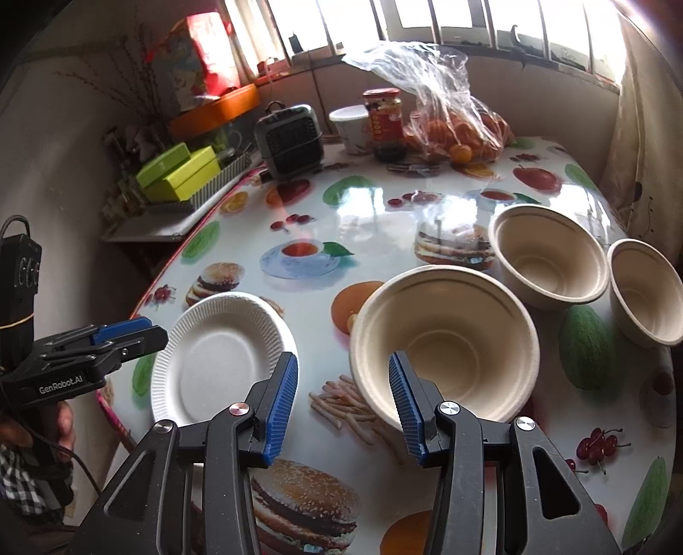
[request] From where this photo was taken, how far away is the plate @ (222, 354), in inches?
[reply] 9.5 in.
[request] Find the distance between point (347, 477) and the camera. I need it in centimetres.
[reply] 15.5 cm.
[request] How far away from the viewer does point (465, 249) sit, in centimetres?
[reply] 26.3 cm.
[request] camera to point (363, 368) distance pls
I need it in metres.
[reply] 0.165 m.
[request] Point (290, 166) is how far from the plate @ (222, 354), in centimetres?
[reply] 36.8 cm.
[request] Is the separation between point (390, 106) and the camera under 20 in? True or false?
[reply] True.
